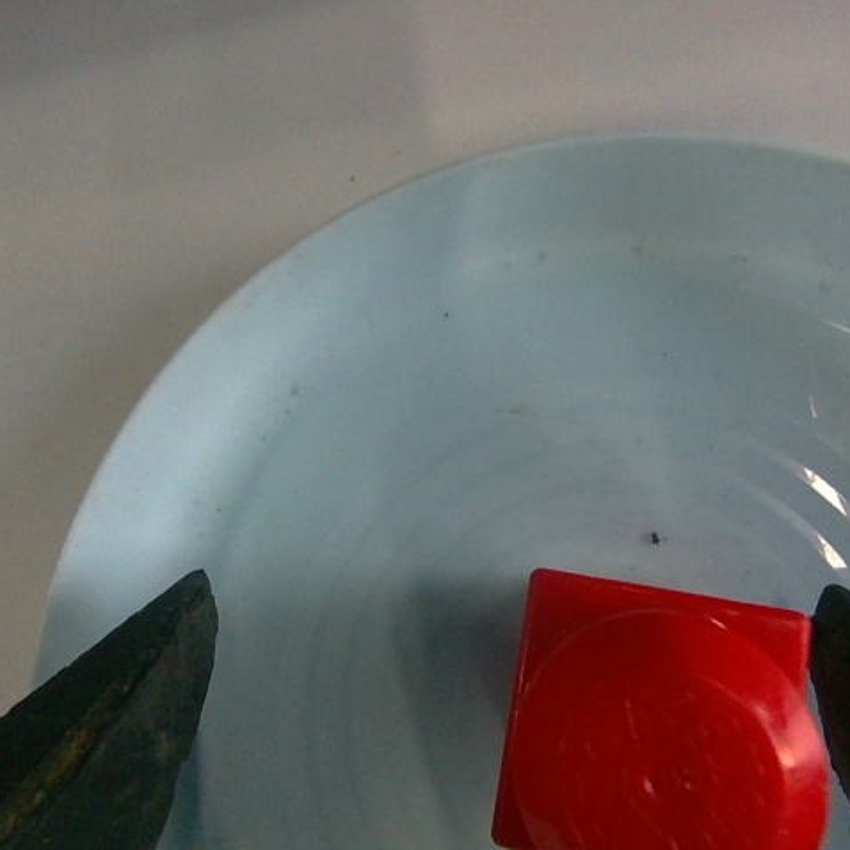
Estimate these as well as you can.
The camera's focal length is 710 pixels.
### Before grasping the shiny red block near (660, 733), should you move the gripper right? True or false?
True

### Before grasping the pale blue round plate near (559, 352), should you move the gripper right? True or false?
True

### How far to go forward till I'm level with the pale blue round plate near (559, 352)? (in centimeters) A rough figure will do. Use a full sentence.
The axial distance from the jaws to the pale blue round plate near (559, 352) is 4 cm.

